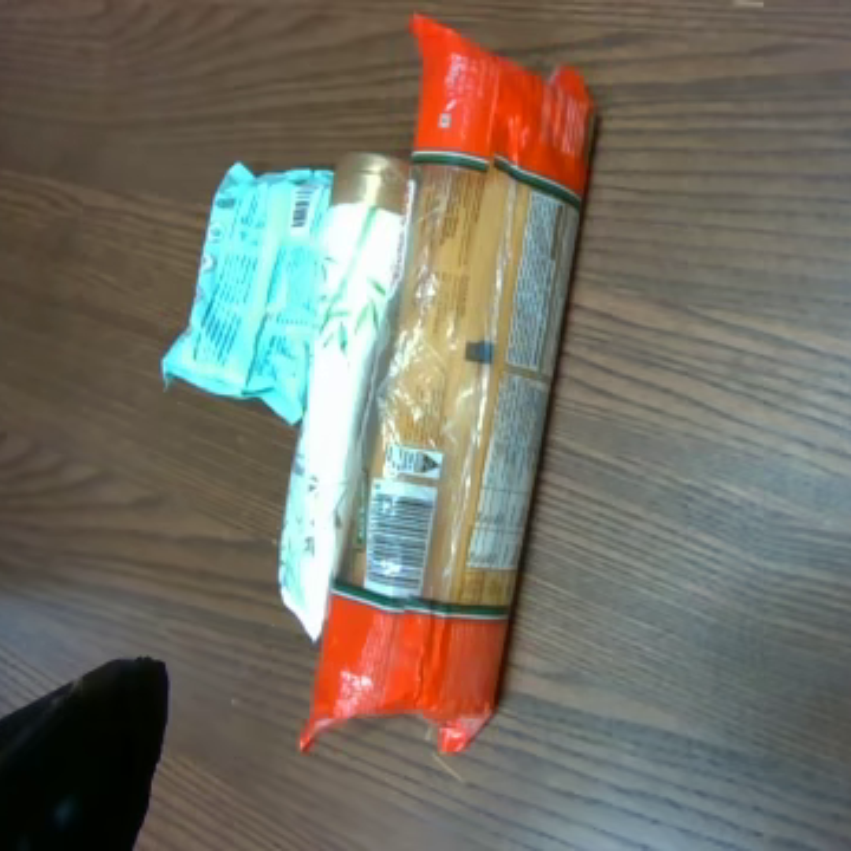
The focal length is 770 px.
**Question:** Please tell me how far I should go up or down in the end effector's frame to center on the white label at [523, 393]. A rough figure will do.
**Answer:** 5 cm down

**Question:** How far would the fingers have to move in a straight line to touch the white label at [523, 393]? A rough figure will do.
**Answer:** 24 cm

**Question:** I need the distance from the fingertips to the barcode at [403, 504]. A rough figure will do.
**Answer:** 22 cm

